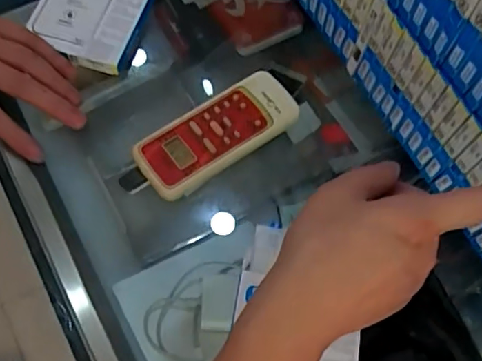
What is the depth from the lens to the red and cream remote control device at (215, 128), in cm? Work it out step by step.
Edges: (145, 180), (285, 89)
Real span across the line of sight ≈ 13.3 cm
Span in pixels = √((285 - 145)² + (180 - 89)²) = 167 px
Focal length ≈ 540 px
Depth = focal length · real span / span in pixels = 540 · 13.3 / 167 = 43.0 cm
